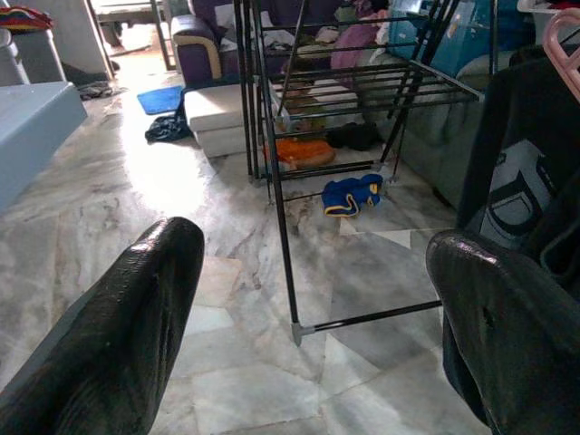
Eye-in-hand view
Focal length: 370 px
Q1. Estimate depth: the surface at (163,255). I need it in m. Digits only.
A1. 0.077

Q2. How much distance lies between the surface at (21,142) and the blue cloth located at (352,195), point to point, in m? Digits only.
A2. 1.157

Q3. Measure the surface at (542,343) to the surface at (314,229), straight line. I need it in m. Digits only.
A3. 1.246

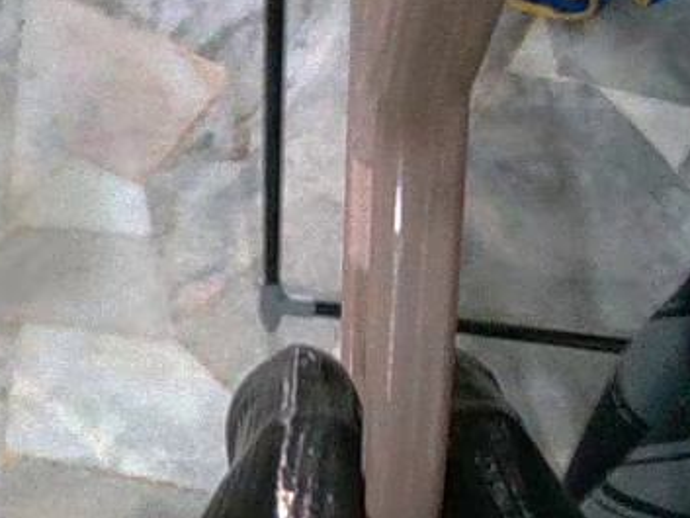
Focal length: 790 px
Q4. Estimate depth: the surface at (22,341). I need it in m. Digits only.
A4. 0.842

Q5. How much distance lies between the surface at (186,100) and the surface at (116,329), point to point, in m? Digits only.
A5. 0.310

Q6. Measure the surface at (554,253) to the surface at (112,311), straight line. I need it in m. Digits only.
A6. 0.493

